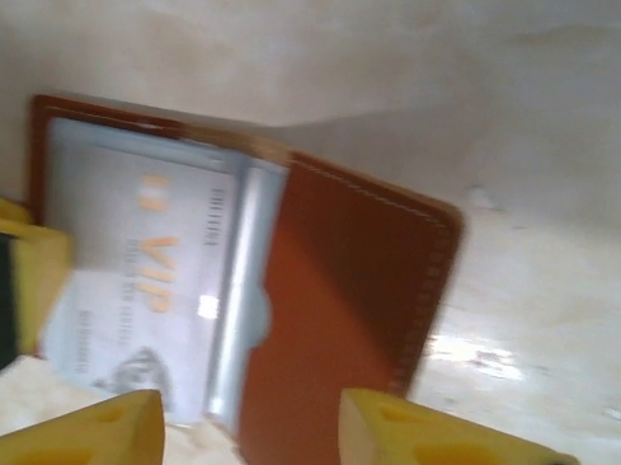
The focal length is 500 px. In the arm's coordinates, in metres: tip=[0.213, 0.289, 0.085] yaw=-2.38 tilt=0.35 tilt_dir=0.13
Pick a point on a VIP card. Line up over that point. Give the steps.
VIP card: pixel (141, 282)
Where the gripper would land: (306, 298)
Offset right in the image ≈ -0.055 m
Offset up in the image ≈ -0.001 m
Image right, in the arm's axes = (cos(yaw), sin(yaw)) = (cos(-2.38), sin(-2.38)) = (-0.724, -0.690)
Image up, in the arm's axes = (-sin(yaw), cos(yaw)) = (0.690, -0.724)
Move = offset right × image right + offset up × image up = -0.055 × (-0.724, -0.690) + (-0.001) × (0.690, -0.724) = (0.039, 0.039) m
Target = tip + move = (0.213, 0.289) + (0.039, 0.039) = (0.252, 0.328) m
Distance to move = √(0.039² + 0.039²) = 0.055 m
Lined up before the move (within 0.02 m)? 0.055 ≥ 0.02, so no
